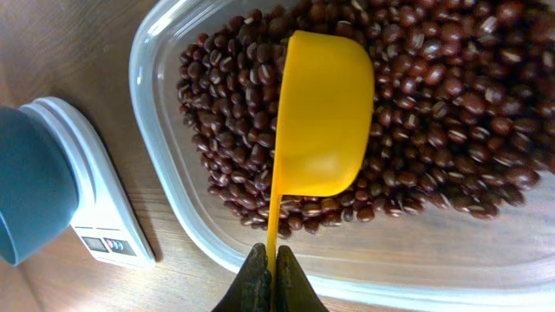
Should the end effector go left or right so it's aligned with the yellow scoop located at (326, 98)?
right
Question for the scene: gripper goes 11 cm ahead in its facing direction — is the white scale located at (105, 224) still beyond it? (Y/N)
Y
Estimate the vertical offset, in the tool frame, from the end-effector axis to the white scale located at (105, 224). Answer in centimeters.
down by 13.6 cm
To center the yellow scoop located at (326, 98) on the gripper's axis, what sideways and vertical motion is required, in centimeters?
right by 1.7 cm / up by 4.9 cm
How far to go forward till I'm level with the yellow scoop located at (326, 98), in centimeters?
2.2 cm
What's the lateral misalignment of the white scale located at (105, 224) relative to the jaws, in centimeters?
left by 19.8 cm
